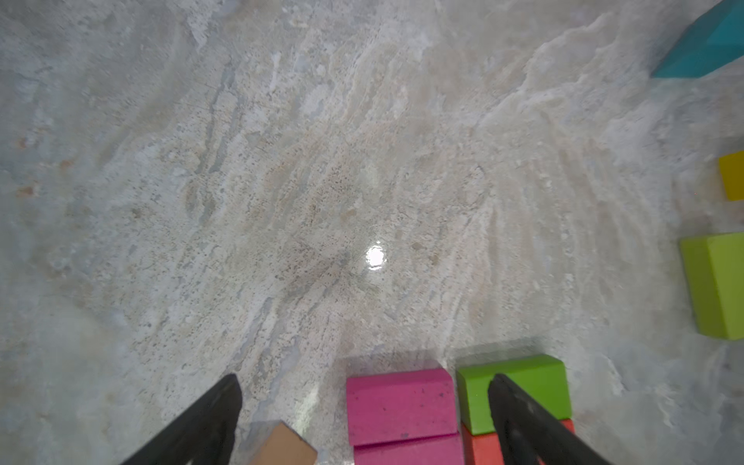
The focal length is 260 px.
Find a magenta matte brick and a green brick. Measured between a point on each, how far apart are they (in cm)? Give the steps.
Magenta matte brick: pixel (399, 405), depth ≈ 14.3 cm
Green brick: pixel (538, 373), depth ≈ 14.9 cm
Gap in the image plane ≈ 8.2 cm
Depth gap = 14.9 - 14.3 = 0.6 cm
Total distance = √(gap in the image plane² + depth gap²) = √(8.2² + 0.6²) = 8.2 cm
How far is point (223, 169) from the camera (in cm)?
16.2
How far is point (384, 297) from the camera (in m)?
0.162
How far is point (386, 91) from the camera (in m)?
0.172
